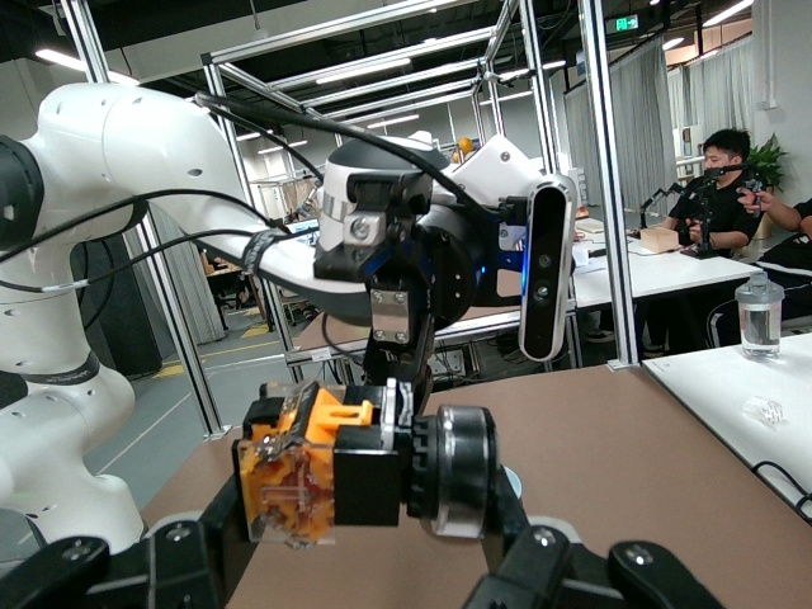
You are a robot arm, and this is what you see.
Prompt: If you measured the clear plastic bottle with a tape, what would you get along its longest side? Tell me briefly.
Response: Around 21.0 cm long.

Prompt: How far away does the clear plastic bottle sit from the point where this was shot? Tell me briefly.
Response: Its depth is about 112.8 cm.

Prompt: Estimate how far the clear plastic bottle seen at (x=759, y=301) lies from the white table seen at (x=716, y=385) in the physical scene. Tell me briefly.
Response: Somewhere around 22.6 cm.

